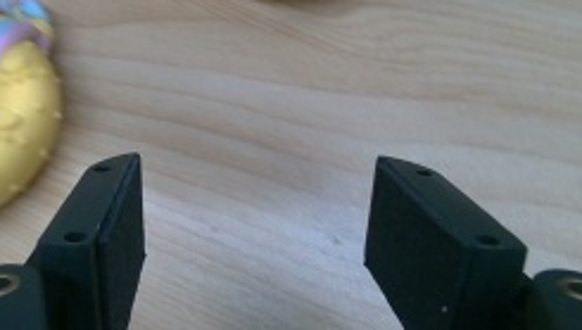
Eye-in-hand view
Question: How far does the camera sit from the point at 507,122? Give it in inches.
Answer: 6.6 inches

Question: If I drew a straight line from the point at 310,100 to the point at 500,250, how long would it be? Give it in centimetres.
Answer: 9.8 centimetres

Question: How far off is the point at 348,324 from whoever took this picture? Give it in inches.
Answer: 5.3 inches

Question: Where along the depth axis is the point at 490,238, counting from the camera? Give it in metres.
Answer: 0.077 metres

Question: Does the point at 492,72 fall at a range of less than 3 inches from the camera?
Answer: no

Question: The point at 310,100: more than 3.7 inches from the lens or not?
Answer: yes

